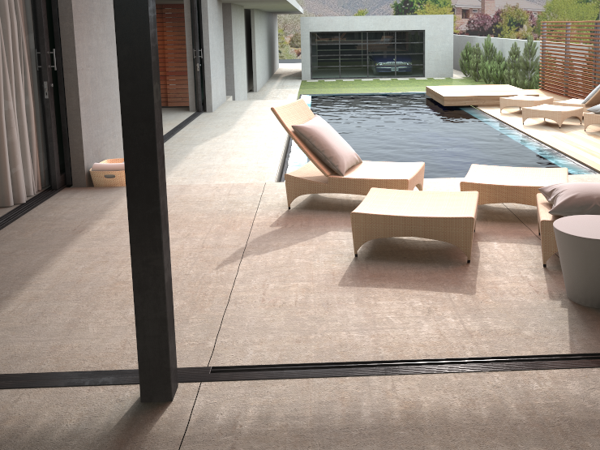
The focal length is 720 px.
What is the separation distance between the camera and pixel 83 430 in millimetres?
2777

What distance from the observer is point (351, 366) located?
3.16m

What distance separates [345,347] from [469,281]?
3.55ft

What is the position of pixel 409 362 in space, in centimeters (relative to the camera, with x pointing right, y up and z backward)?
(47, -59, -316)

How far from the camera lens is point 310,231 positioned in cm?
521

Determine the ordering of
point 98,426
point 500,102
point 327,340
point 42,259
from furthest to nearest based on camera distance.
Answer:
1. point 500,102
2. point 42,259
3. point 327,340
4. point 98,426

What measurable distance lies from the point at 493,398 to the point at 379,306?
107 centimetres

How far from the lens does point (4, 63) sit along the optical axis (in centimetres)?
591

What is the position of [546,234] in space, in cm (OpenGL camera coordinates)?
(147, -6, -423)

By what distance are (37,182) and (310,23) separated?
25.8 m

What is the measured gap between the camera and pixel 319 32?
31027mm

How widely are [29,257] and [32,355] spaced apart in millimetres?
1559

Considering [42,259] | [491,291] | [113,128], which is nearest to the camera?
[491,291]

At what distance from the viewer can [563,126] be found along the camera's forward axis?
11737mm

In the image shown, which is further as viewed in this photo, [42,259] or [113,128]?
[113,128]

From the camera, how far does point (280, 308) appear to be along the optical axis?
3858 millimetres

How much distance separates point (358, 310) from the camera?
3792mm

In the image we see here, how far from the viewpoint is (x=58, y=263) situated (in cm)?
473

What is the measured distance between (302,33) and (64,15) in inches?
1004

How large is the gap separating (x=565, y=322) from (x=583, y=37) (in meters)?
12.9

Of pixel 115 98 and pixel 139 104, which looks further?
pixel 115 98

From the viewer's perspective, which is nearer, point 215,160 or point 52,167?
point 52,167

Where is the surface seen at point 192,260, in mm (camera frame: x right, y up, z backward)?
(-680, -220, -4673)
